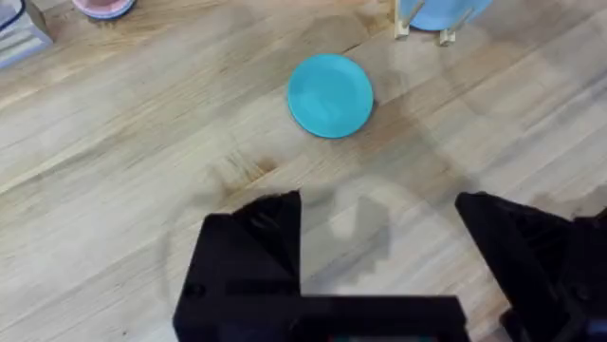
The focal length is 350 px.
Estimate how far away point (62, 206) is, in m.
0.406
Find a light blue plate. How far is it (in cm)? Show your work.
Pixel: (329, 93)
Edge pixels: (287, 96), (372, 96)
Size in the image = 372 - 287 = 85 px
True size ≈ 11.3 cm
Distance from the camera = focal length * true size / size in the image = 350 * 11.3 / 85 = 46.5 cm
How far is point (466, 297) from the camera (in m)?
0.450
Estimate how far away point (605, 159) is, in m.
0.503
